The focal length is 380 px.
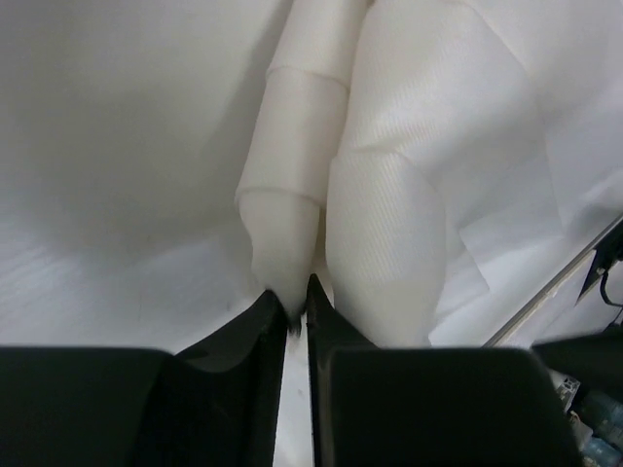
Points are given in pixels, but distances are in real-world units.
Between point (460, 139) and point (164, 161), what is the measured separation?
0.460ft

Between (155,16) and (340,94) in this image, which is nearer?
(155,16)

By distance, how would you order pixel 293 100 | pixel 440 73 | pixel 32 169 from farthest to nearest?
1. pixel 440 73
2. pixel 293 100
3. pixel 32 169

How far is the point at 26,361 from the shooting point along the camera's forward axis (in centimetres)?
3.4

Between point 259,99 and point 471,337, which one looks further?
point 471,337

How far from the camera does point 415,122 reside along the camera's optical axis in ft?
0.508

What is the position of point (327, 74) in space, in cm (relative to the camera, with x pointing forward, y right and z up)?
(13.6, 0.6, 5.8)

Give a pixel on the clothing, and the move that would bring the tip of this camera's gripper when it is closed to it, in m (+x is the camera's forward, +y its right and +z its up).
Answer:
(291, 194), offset (-0.018, -0.001, 0.031)

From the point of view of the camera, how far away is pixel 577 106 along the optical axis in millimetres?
304

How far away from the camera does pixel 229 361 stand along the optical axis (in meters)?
0.068

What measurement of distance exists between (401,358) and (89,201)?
0.406ft

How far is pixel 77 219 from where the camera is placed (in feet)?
0.410

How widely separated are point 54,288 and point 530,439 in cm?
14.6

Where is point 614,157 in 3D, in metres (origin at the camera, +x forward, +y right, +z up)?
(0.399, 0.320, 0.085)

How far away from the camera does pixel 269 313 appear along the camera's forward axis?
0.102 metres

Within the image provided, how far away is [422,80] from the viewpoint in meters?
0.152

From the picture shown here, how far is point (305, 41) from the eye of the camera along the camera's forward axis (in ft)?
0.434

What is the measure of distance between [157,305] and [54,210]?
0.180ft
